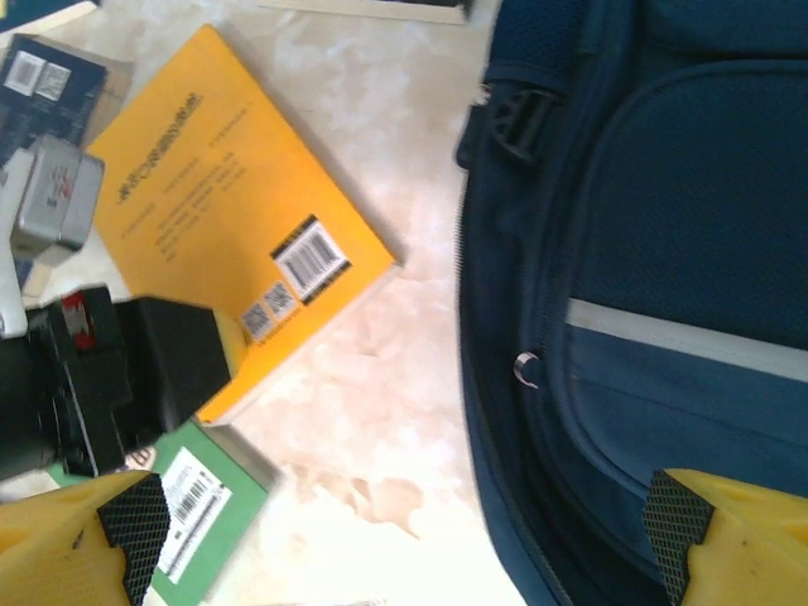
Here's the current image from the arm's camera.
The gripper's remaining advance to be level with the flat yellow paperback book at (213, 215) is 21.8 cm.
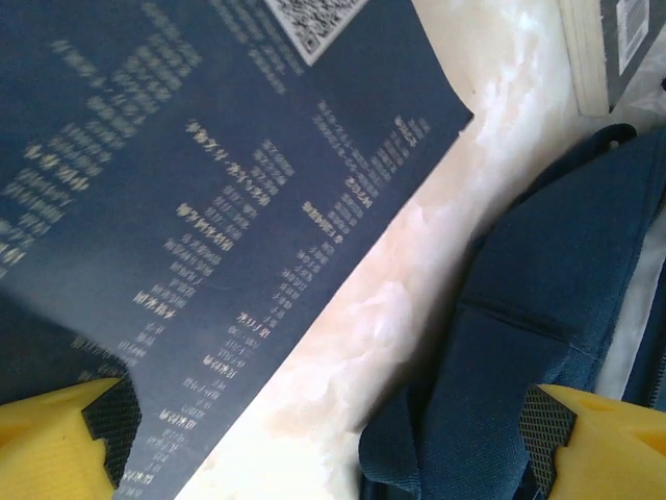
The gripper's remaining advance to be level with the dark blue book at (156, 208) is 1.1 cm.
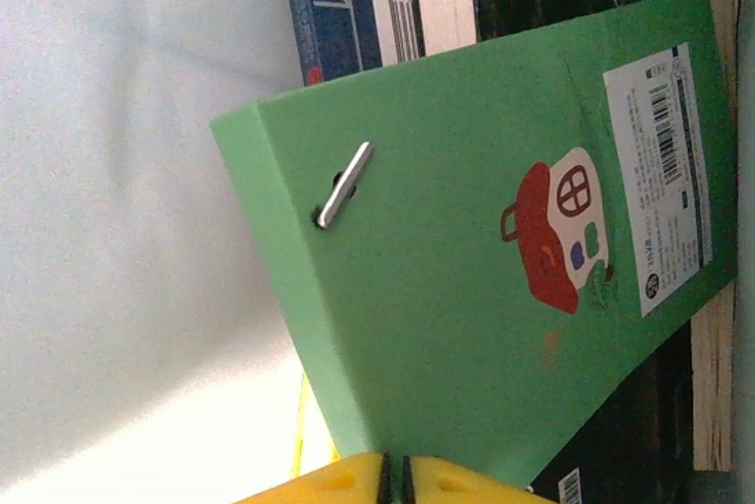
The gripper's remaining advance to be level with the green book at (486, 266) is 3.1 cm.
